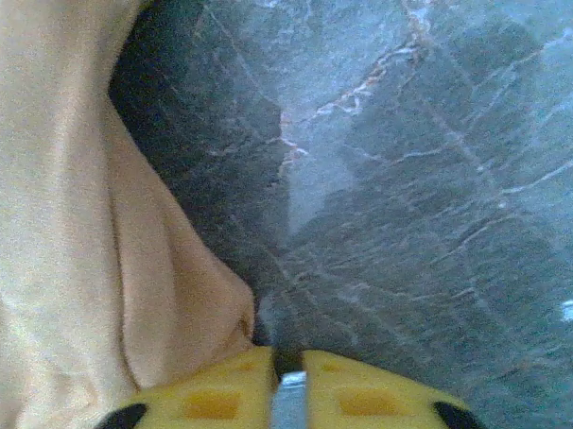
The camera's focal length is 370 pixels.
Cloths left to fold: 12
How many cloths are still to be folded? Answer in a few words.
12 cloths
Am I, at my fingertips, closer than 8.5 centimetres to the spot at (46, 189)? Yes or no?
Yes
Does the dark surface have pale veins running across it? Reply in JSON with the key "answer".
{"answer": "yes"}
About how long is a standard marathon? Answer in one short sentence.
A standard marathon is about 42.2 kilometres long.
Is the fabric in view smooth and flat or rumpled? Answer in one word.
Rumpled
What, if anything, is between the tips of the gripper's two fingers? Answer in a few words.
Nothing clearly held
